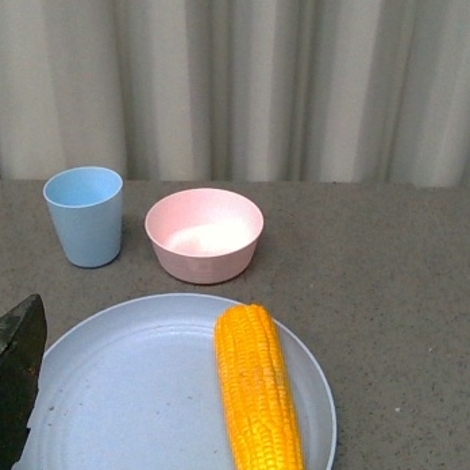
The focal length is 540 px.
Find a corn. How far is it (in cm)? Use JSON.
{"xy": [253, 370], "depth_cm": 36.7}
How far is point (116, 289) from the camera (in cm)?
52.0
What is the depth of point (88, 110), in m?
0.661
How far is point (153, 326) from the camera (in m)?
0.458
